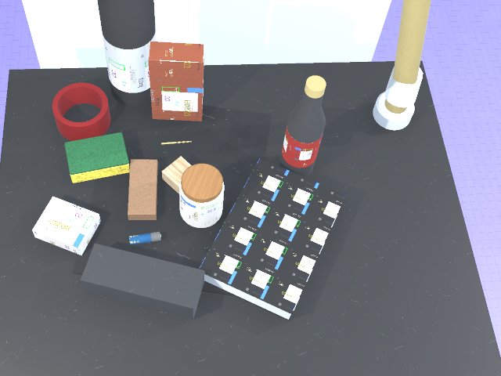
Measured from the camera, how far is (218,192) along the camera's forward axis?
112.3 centimetres

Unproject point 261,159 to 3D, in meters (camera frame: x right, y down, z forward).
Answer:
(0.018, -0.049, 1.237)

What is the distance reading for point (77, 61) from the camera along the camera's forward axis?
5.640ft

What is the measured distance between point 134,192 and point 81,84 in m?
0.23

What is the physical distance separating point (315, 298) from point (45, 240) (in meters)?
0.44

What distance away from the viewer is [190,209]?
1.15 m

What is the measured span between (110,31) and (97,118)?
0.529 ft

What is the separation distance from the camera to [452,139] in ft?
7.39

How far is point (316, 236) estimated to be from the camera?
117.0 centimetres

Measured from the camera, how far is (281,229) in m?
1.17

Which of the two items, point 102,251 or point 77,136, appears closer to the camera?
point 102,251

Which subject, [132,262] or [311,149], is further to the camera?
[311,149]

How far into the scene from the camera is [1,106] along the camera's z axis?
2190mm

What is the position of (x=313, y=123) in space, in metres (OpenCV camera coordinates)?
(0.098, -0.101, 1.130)

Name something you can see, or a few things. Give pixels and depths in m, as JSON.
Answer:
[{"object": "bottle", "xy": [304, 129], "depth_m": 1.138}, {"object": "book", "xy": [272, 238], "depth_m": 1.163}]

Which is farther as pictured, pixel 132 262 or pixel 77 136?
pixel 77 136

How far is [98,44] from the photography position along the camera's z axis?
167.4 centimetres

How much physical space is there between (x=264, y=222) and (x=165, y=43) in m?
0.33
